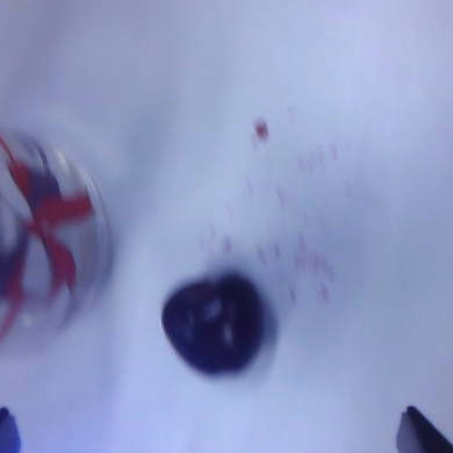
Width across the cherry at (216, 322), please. 2.9cm
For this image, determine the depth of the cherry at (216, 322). 14.5cm
